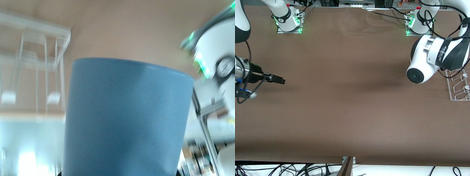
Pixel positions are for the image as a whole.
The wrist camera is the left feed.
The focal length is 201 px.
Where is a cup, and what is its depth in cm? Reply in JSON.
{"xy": [125, 138], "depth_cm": 9.0}
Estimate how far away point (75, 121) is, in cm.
9.7
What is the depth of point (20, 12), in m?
0.36
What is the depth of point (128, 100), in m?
0.09
